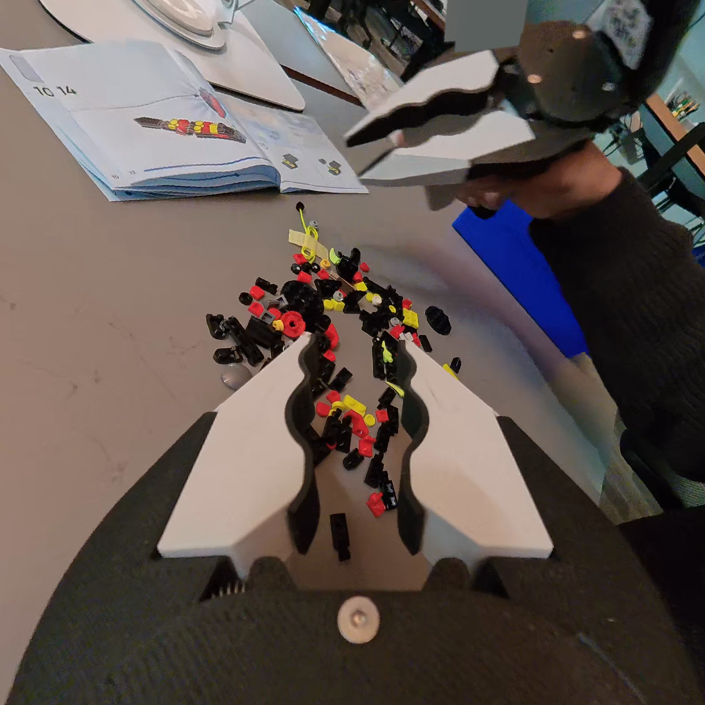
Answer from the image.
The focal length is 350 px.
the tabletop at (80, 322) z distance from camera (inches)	6.3
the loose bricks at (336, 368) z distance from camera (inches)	9.3
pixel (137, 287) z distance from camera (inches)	7.3
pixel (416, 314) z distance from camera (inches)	12.7
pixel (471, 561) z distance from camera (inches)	2.4
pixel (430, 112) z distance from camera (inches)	9.2
